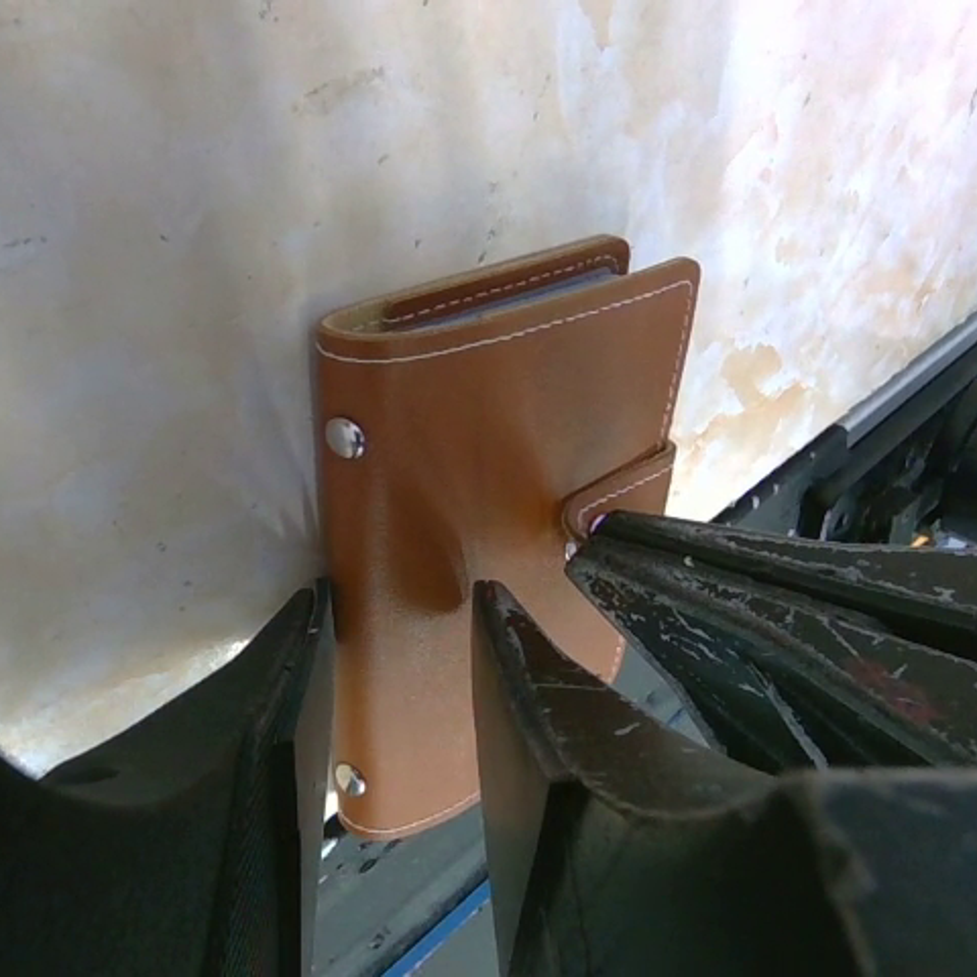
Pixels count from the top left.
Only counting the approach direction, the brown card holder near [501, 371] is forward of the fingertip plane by 0.022 metres.
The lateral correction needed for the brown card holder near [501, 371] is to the right.
